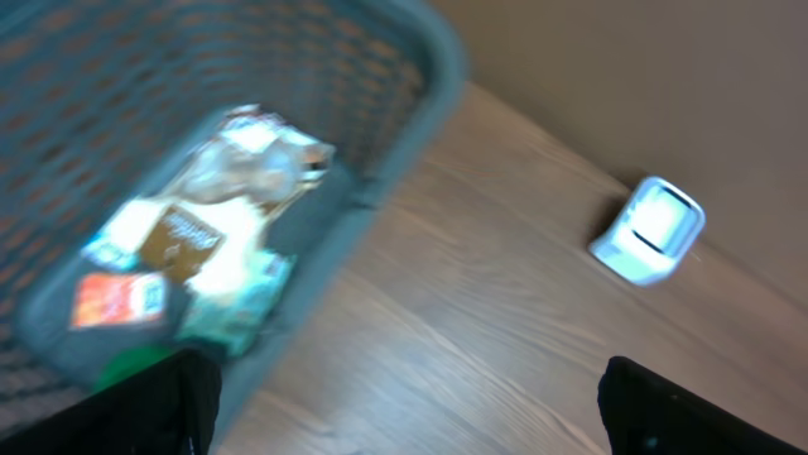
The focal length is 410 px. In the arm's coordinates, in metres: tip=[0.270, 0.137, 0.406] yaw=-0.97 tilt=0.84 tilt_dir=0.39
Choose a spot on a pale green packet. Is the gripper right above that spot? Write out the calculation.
Pale green packet: pixel (229, 324)
Spot straight below the gripper: (319, 381)
Error right in the image ≈ -0.100 m
Error up in the image ≈ 0.054 m
Image right, in the arm's axes = (cos(yaw), sin(yaw)) = (cos(-0.97), sin(-0.97)) = (0.565, -0.825)
Image up, in the arm's axes = (-sin(yaw), cos(yaw)) = (0.825, 0.565)
Move = error right * image right + error up * image up = -0.100 * (0.565, -0.825) + 0.054 * (0.825, 0.565) = (-0.012, 0.113) m
Goal = tip + move = (0.270, 0.137) + (-0.012, 0.113) = (0.258, 0.250) m
Distance to move = sqrt((-0.012)^2 + 0.113^2) = 0.114 m
Lined up (within 0.02 m)? 0.114 >= 0.02, so no
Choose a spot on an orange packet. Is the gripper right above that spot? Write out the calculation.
Orange packet: pixel (119, 298)
Spot straight below the gripper: (319, 381)
Error right in the image ≈ -0.208 m
Error up in the image ≈ 0.075 m
Image right, in the arm's axes = (cos(yaw), sin(yaw)) = (cos(-0.97), sin(-0.97)) = (0.565, -0.825)
Image up, in the arm's axes = (-sin(yaw), cos(yaw)) = (0.825, 0.565)
Move = error right * image right + error up * image up = -0.208 * (0.565, -0.825) + 0.075 * (0.825, 0.565) = (-0.056, 0.214) m
Goal = tip + move = (0.270, 0.137) + (-0.056, 0.214) = (0.214, 0.351) m
Distance to move = sqrt((-0.056)^2 + 0.214^2) = 0.221 m
Lined up (within 0.02 m)? 0.221 >= 0.02, so no
